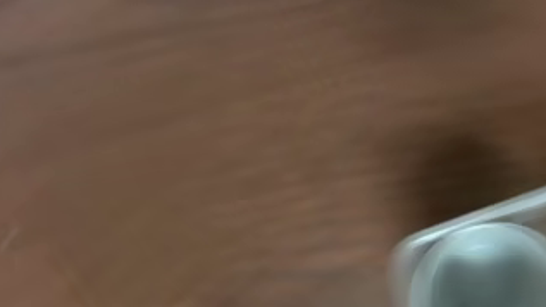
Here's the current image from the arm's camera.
sensor-to-point (290, 214) distance: 40.2 cm
point (47, 149) to point (543, 230) dist: 37.1 cm
camera-to-point (402, 52) distance: 39.1 cm
